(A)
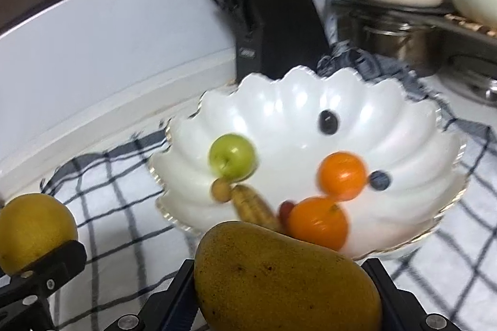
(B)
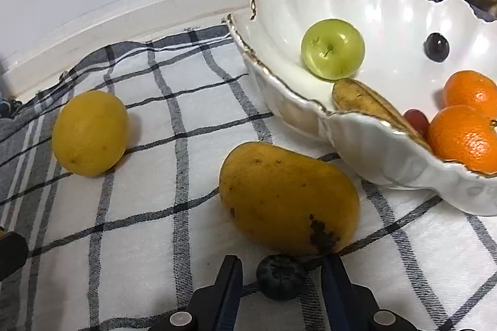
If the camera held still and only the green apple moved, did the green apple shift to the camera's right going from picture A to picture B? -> Yes
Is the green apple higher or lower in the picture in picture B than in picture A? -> Higher
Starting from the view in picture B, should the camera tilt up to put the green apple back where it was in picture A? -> Yes
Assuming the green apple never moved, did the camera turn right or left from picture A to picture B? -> Left
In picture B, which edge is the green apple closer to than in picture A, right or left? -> Right
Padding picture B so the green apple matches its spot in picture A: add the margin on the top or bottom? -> Top
